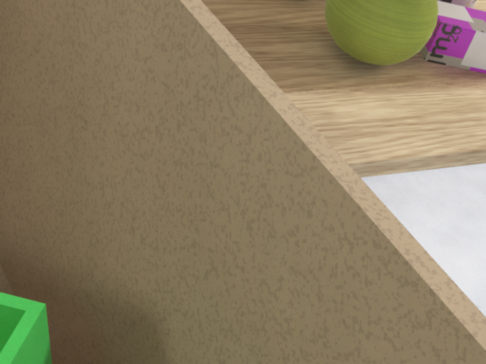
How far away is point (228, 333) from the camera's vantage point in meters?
0.233

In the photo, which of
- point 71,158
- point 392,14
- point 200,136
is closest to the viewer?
point 200,136

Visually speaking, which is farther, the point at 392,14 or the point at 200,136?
the point at 392,14

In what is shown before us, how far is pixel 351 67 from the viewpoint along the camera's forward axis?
0.592 m

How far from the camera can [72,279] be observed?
31.5 centimetres

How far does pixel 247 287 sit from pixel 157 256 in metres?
0.046

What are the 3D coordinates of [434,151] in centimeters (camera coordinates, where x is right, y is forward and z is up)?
(11.1, 53.7, 1.8)

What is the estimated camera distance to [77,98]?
0.295 meters

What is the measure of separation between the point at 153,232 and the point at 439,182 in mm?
305

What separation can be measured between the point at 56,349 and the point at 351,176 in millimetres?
180

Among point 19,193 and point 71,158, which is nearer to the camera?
point 71,158

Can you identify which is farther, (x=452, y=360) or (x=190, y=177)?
(x=190, y=177)

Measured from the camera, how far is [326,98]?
55.1cm

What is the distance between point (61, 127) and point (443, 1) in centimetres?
43.0

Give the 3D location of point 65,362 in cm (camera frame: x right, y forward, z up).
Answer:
(-6.3, 32.9, -6.4)

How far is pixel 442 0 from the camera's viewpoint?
669 millimetres

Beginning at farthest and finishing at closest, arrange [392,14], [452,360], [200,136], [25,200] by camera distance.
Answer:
[392,14]
[25,200]
[200,136]
[452,360]

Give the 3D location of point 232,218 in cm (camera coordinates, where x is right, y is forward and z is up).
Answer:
(-0.2, 22.5, -0.9)

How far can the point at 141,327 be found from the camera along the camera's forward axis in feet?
0.900

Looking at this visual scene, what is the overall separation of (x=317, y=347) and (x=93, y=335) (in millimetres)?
124

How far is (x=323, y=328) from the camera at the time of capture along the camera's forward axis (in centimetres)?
19.9

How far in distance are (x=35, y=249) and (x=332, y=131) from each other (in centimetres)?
22.7

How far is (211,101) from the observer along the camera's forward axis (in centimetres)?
22.8
